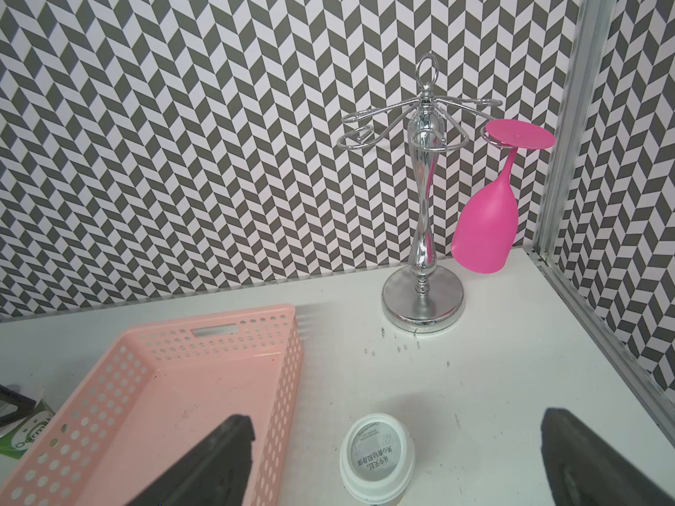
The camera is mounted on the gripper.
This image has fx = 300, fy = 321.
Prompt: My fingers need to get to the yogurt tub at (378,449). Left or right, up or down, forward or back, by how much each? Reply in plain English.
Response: Looks like 0.4 cm to the left, 21.4 cm down and 12.5 cm forward.

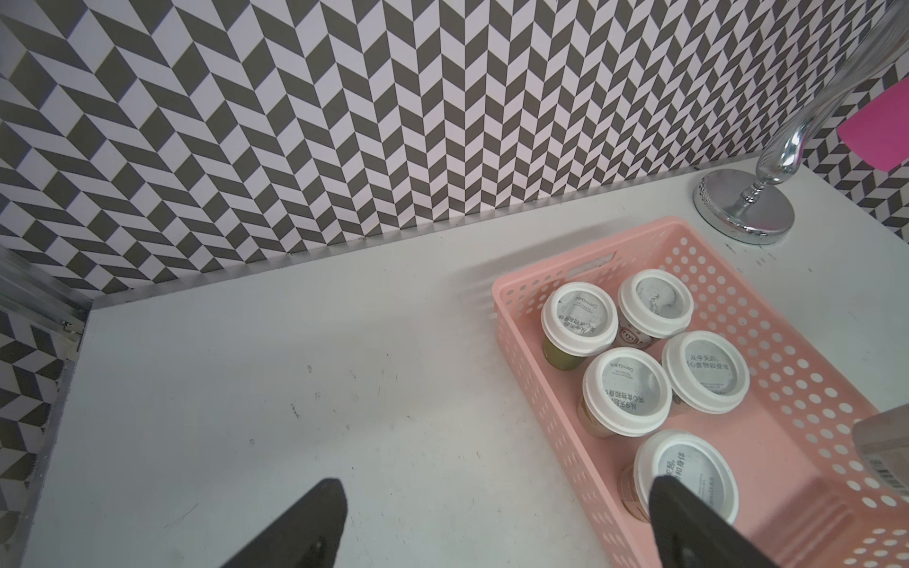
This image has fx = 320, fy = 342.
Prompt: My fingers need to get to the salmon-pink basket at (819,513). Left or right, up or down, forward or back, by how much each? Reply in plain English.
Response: Looks like 32.3 cm to the right, 21.5 cm down and 12.0 cm forward.

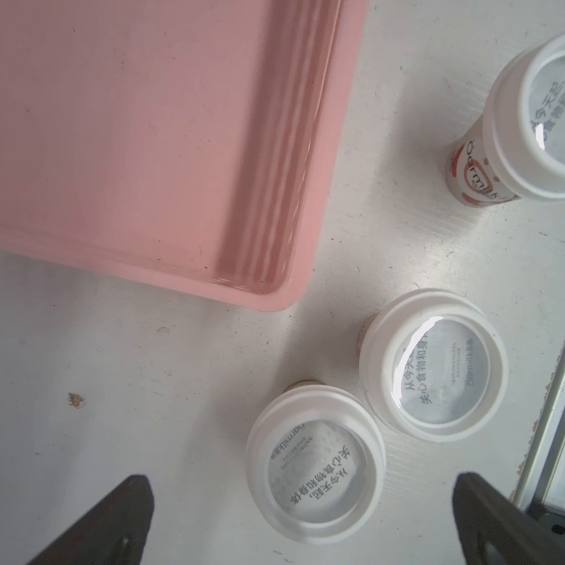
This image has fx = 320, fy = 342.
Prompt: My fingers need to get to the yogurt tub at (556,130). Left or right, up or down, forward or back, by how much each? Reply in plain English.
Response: Looks like 13.0 cm to the right, 8.8 cm up and 10.7 cm forward.

